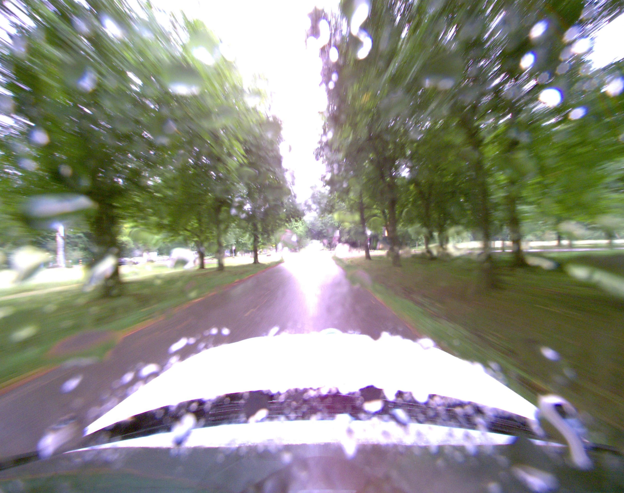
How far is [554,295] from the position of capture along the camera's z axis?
6.50 meters

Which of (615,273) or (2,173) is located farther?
(2,173)

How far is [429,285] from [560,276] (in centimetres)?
496

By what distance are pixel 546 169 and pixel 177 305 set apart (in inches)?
613

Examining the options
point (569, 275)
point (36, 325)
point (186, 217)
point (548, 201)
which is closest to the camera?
point (36, 325)

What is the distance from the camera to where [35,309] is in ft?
24.5

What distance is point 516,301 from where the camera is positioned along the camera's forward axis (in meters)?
6.03

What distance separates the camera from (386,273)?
47.0ft

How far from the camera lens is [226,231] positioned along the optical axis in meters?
24.7

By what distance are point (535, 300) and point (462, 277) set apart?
431cm

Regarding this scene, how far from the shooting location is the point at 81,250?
6812 centimetres

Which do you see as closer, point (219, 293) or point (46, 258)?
point (219, 293)

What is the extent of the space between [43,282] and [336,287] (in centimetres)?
2022

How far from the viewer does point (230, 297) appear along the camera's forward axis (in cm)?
741

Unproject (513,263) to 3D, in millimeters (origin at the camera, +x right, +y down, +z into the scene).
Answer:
(10110, 950, 11960)

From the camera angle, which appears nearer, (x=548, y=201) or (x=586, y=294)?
(x=586, y=294)

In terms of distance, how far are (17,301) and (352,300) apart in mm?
14202

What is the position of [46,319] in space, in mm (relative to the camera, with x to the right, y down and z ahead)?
(-6925, 1893, 5992)

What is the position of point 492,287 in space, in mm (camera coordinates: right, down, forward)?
(5633, 1345, 7458)

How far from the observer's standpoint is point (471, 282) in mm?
8677

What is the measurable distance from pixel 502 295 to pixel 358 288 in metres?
4.22

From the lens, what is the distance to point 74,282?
17017 millimetres

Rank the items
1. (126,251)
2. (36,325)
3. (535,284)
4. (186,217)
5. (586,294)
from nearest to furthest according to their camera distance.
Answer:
(36,325) → (586,294) → (535,284) → (186,217) → (126,251)
